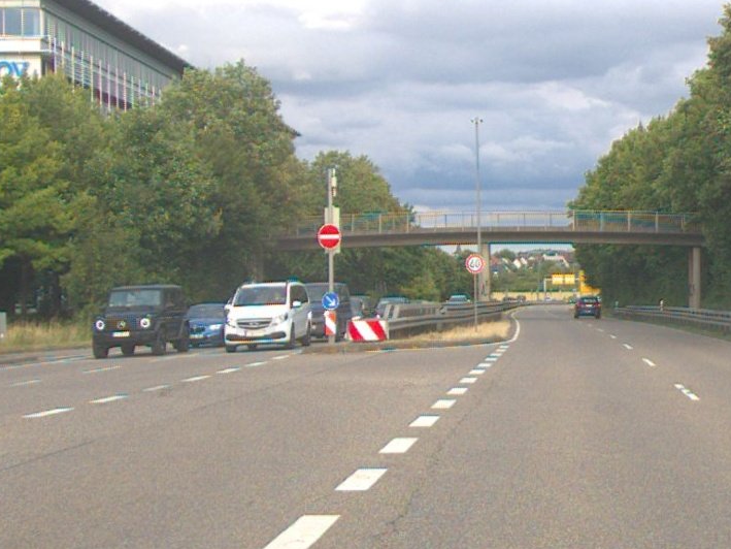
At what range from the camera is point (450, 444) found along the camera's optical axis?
1709cm

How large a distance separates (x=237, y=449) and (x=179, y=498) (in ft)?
13.2

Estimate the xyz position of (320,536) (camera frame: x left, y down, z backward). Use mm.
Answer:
(281, 1570, -10606)

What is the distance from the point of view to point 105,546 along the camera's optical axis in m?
10.3

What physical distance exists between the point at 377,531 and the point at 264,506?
1765 millimetres

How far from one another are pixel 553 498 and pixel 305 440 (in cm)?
567

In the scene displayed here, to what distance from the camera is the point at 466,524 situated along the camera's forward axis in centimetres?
1108

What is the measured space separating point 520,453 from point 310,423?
457cm

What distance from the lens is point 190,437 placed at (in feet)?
60.1

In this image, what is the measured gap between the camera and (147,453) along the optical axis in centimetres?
1638

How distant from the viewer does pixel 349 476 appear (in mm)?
14073

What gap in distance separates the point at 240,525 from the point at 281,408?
38.0 ft

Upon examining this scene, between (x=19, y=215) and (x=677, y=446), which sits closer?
(x=677, y=446)

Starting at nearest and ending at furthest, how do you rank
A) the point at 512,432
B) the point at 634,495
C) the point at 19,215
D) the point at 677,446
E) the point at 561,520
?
the point at 561,520
the point at 634,495
the point at 677,446
the point at 512,432
the point at 19,215

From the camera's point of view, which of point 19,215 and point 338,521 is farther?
point 19,215

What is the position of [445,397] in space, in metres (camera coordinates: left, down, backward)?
(-1.19, 1.73, -24.56)

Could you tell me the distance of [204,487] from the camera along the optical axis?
13684 mm

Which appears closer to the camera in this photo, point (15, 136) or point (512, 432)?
point (512, 432)

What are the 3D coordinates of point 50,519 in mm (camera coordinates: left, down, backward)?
(2105, 1576, -11654)

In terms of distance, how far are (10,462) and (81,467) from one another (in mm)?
776

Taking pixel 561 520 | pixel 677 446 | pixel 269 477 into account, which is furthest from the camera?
pixel 677 446

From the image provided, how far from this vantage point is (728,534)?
10.5 metres

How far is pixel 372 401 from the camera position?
23677 mm
